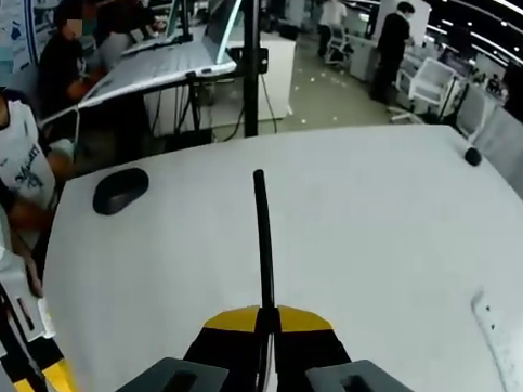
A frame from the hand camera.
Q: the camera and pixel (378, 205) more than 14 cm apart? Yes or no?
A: Yes
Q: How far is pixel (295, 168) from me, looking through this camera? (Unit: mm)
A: Approx. 373 mm
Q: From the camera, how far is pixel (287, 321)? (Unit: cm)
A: Approx. 8.4 cm
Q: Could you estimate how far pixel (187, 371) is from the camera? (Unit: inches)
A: Approx. 1.9 in
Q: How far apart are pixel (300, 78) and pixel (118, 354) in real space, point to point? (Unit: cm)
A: Approx. 343.5 cm
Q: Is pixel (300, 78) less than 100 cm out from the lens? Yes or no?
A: No
